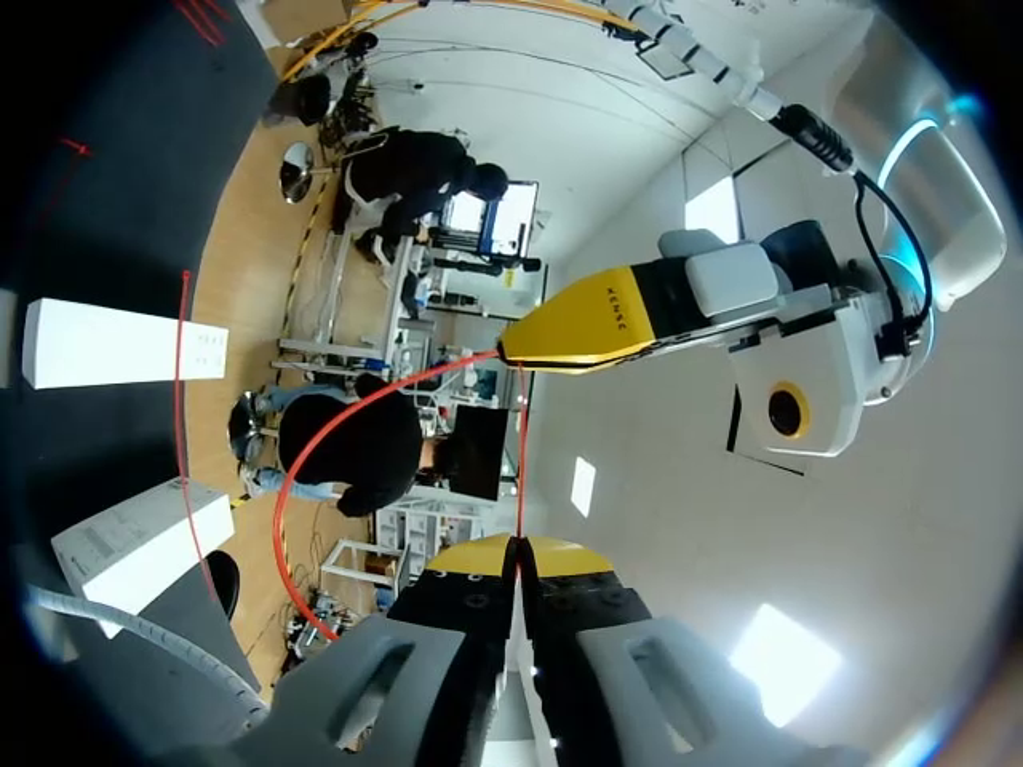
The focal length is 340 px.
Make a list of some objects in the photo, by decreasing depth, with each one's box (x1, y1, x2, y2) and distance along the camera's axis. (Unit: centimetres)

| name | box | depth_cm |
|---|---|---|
| white shelf | [376, 487, 494, 575] | 419.8 |
| white desk | [320, 538, 408, 596] | 233.5 |
| computer monitor | [449, 404, 508, 500] | 218.6 |
| computer monitor | [441, 181, 539, 256] | 214.6 |

